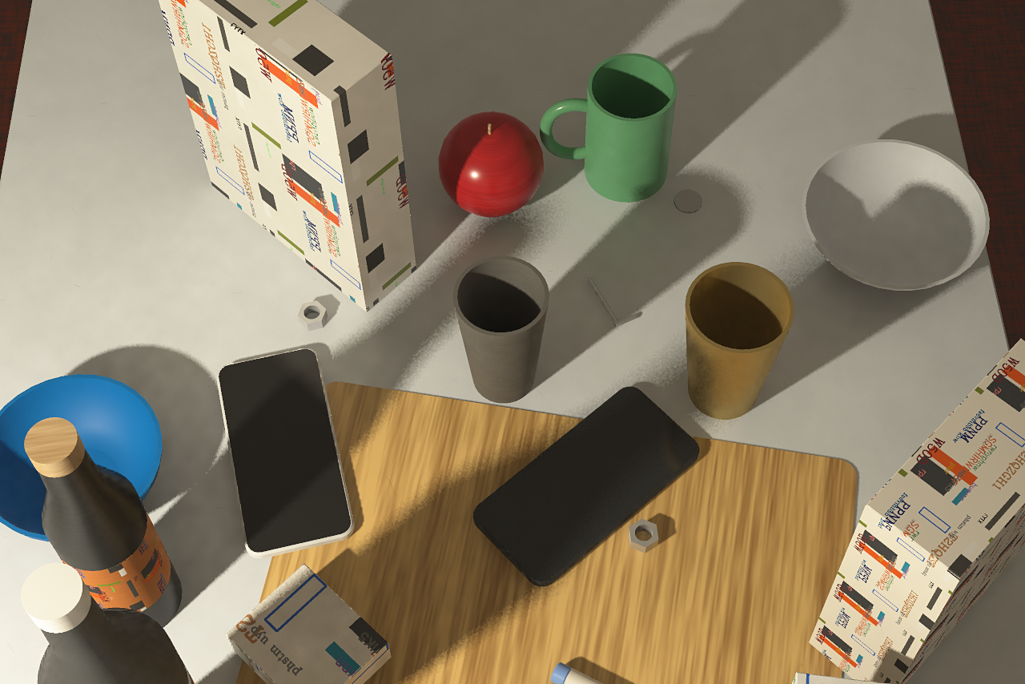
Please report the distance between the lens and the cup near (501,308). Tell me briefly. I'd say 1140 mm.
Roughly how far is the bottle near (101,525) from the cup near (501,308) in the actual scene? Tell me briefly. Around 340 mm, point to point.
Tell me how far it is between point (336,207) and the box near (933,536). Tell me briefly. I'd say 476 mm.
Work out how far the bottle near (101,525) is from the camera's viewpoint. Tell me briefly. It's about 940 mm away.
